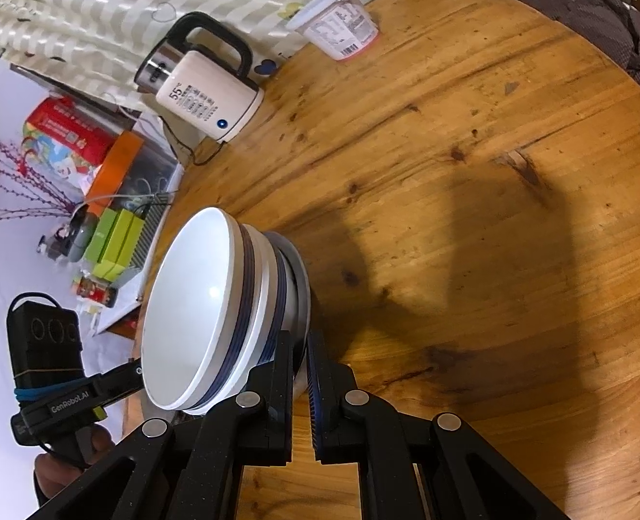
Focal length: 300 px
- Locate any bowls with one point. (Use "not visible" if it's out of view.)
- (201, 311)
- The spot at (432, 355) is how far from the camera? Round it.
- approx. 14 cm
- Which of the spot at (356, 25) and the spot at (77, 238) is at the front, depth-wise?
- the spot at (356, 25)
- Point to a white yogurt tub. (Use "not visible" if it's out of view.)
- (337, 25)
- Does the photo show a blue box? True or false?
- false
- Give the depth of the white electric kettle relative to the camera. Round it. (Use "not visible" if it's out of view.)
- approx. 45 cm
